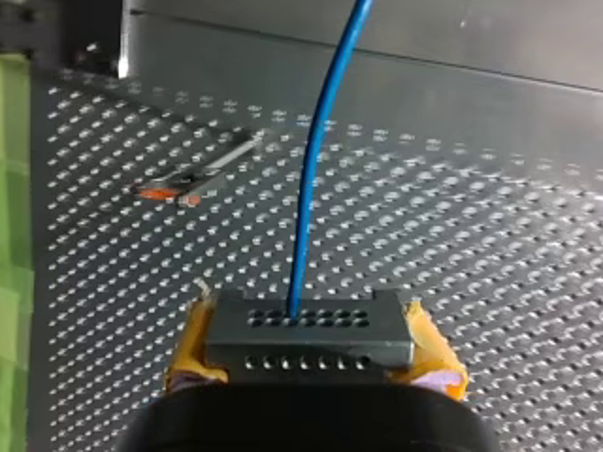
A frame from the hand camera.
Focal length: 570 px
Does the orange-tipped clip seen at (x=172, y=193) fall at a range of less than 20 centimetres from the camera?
no

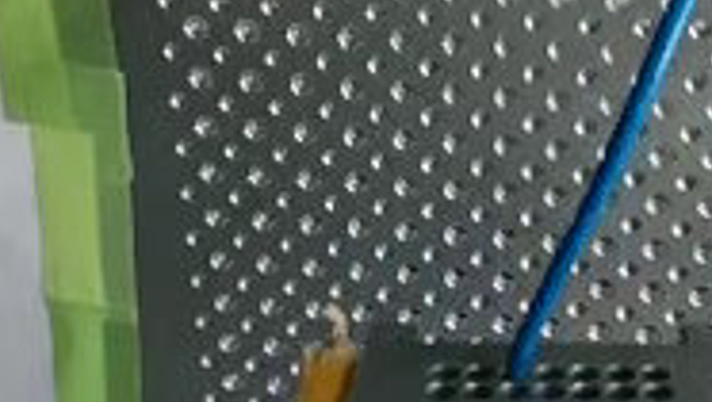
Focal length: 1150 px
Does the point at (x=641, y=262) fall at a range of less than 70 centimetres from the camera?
yes

